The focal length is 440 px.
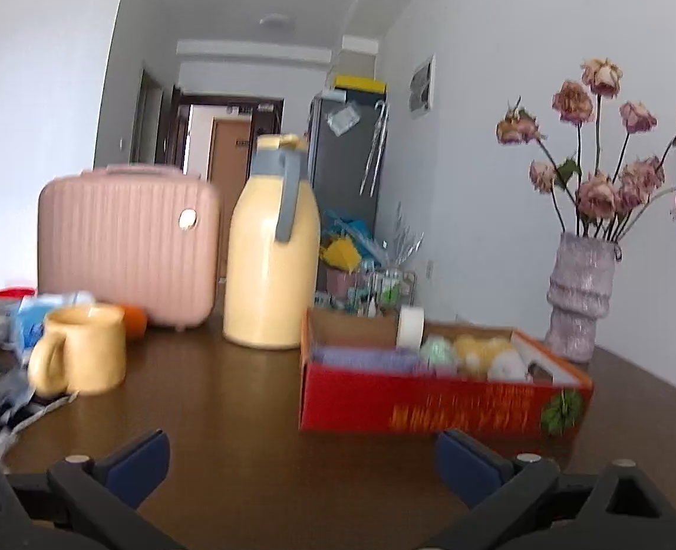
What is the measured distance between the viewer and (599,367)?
74.2 cm

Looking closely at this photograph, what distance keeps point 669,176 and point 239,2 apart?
3.568 m

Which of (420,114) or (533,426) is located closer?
(533,426)

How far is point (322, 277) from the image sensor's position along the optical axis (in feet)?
10.730

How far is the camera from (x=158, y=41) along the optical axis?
3373mm

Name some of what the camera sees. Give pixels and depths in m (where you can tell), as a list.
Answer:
- red cardboard box (431,405): 0.406 m
- yellow mug (80,350): 0.393 m
- purple cloth (360,356): 0.514 m
- white plush (507,370)
- green ball (437,352): 0.547 m
- yellow plush (481,350): 0.586 m

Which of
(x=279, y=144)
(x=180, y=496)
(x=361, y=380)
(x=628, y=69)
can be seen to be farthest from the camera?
(x=628, y=69)

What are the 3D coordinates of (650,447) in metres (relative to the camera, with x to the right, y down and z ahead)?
(0.401, 0.199, 0.421)

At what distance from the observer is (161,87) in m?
3.726

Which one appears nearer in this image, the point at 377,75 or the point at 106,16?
the point at 106,16

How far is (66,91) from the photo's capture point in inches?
91.57

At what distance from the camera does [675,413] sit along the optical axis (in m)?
0.528

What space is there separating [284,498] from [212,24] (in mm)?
4406

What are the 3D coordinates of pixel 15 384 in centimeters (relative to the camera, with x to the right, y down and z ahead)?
(-31.6, 9.9, 33.8)

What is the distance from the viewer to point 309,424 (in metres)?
0.402

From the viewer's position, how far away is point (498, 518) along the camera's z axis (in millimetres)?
68

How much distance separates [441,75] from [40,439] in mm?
2375

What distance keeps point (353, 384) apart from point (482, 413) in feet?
0.455
